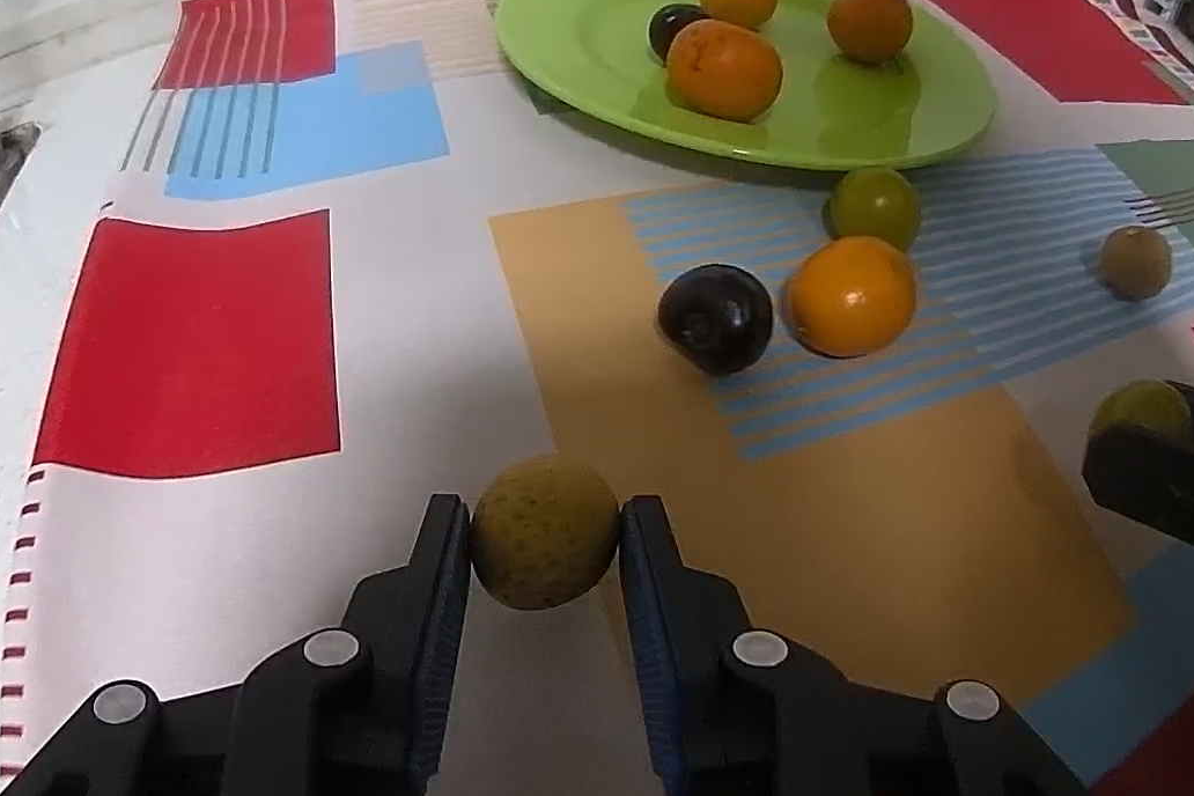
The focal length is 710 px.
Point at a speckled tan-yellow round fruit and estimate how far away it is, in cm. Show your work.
Location: (548, 513)
Opposite edges: (544, 455), (544, 607)
Size in the image = 607 - 455 = 152 px
Actual size ≈ 2.5 cm
Distance from the camera = focal length · actual size / size in the image = 710 · 2.5 / 152 = 11.7 cm
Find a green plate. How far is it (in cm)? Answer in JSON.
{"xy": [574, 22], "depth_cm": 28.5}
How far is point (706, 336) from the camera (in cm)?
16.4
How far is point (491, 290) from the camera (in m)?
0.196
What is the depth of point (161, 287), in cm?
19.1
